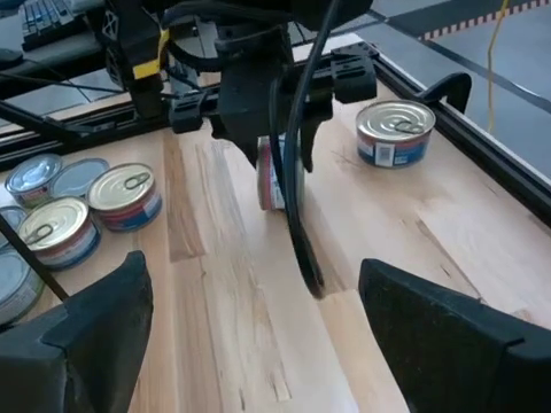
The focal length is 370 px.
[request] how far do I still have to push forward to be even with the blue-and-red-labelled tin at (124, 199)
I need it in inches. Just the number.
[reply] 12.3
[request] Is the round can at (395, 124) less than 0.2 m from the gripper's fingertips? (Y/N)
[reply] N
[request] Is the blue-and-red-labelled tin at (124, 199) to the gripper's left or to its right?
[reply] left
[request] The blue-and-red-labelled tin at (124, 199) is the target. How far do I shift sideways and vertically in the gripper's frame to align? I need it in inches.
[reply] 5.1 left, then 3.4 down
